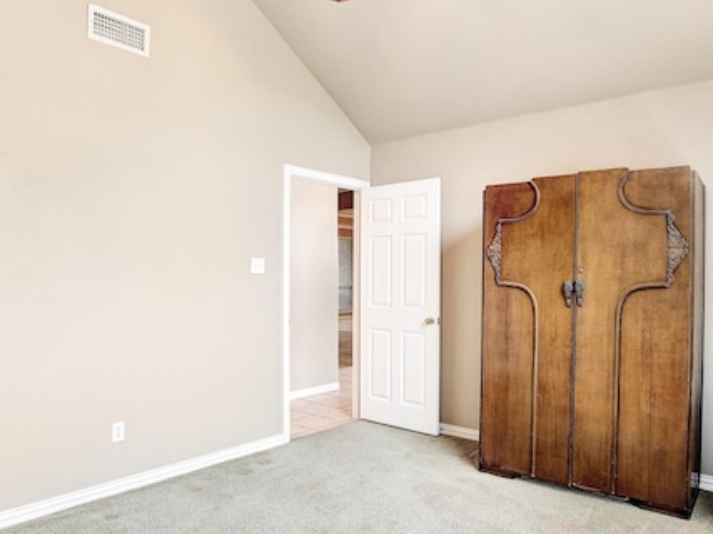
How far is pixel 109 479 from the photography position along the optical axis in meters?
3.11

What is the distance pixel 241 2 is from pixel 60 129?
1607 millimetres

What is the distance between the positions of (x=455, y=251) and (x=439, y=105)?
3.78 ft

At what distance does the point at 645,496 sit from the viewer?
261 cm

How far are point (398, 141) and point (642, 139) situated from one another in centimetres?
203

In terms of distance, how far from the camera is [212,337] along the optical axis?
11.8 feet

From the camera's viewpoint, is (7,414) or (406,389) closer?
(7,414)

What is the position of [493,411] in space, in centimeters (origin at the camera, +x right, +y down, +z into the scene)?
(90, 94, 321)

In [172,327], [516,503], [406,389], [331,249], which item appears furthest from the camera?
[331,249]

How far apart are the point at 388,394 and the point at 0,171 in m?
3.04

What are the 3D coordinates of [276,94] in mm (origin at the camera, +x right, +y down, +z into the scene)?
(-590, -1311, 3967)

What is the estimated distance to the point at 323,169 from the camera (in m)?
4.29

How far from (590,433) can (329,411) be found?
2697mm

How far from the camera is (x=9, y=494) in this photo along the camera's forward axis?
2781 mm

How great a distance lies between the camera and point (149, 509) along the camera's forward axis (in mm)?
2898

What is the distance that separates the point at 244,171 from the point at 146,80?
81 cm

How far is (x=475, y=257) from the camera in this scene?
401cm

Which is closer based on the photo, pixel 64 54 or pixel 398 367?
pixel 64 54

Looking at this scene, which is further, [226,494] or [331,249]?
[331,249]

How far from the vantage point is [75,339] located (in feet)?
9.89

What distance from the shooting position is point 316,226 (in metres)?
5.82

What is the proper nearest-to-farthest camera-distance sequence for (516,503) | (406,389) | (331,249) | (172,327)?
(516,503) < (172,327) < (406,389) < (331,249)

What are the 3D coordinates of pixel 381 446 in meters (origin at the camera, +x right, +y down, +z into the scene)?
(0.20, 1.36, 3.80)
